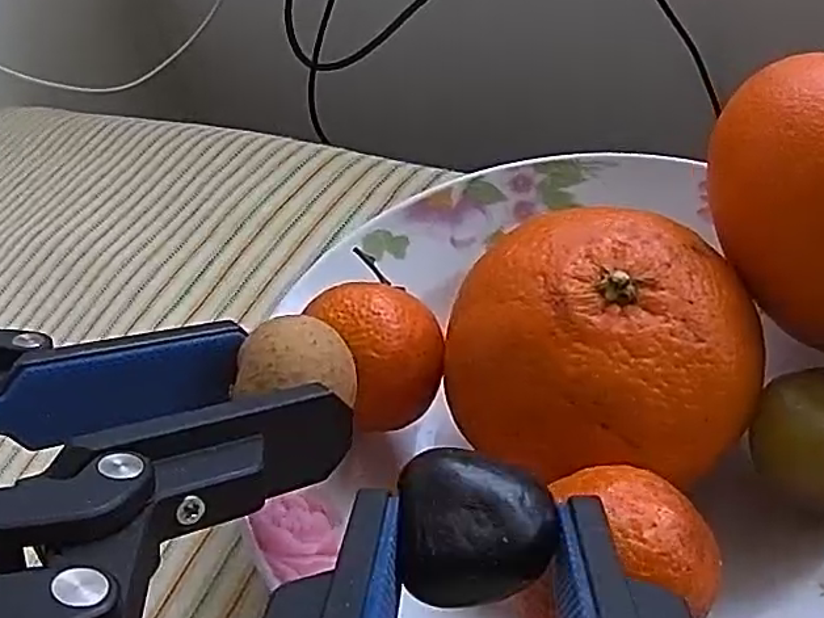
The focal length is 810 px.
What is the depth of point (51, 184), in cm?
35.4
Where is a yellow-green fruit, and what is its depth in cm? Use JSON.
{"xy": [822, 436], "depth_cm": 15.7}
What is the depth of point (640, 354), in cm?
15.4
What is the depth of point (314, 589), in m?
0.096
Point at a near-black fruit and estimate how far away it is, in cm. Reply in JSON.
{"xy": [474, 528], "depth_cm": 11.1}
